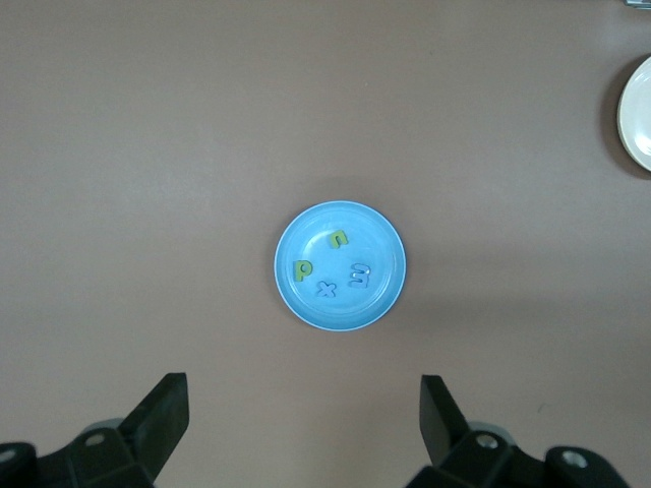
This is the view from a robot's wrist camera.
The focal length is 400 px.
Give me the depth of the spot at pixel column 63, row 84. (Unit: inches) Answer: 23.1 inches.
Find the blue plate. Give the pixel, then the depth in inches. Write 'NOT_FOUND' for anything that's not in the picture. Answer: column 381, row 239, 24.1 inches
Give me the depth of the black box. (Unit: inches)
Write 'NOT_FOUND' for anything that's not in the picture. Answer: NOT_FOUND
